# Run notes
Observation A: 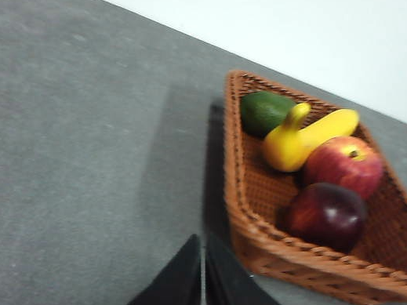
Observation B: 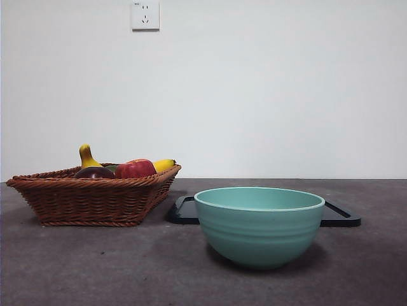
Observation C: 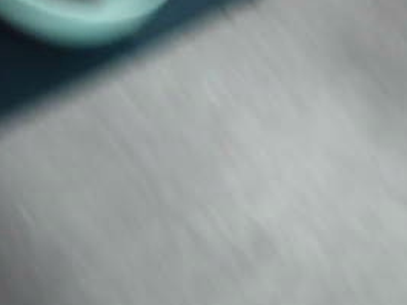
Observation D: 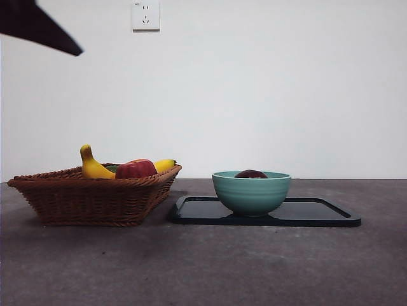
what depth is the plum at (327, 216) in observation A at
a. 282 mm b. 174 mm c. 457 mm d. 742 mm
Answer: a
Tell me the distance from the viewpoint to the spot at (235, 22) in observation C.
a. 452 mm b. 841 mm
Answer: a
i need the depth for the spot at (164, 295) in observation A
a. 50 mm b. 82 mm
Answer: b
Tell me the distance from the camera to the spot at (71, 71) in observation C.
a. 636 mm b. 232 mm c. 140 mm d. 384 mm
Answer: d
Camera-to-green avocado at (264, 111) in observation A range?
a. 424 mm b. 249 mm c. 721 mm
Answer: a
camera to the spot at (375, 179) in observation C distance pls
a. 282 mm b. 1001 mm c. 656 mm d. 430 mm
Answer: d
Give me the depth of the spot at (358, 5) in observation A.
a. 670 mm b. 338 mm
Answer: a
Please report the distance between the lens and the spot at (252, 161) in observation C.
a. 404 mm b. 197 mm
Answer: a
